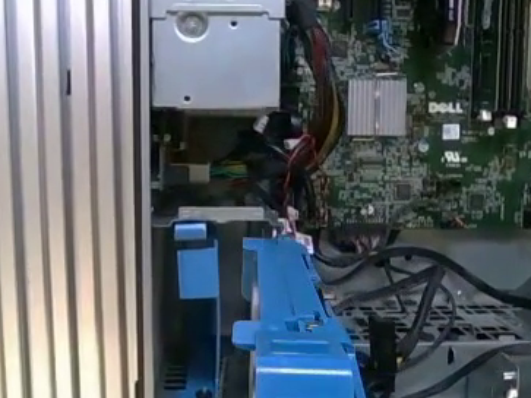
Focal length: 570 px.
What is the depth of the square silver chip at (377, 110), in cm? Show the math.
Real span ≈ 4.2 cm
Edge pixels: (377, 79), (377, 136)
Span in the image = 136 - 79 = 57 px
Distance from the camera = focal length * real span / span in the image = 570 * 4.2 / 57 = 42.0 cm
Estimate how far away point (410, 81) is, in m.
0.434
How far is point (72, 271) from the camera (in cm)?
46.3
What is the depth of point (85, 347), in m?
0.470
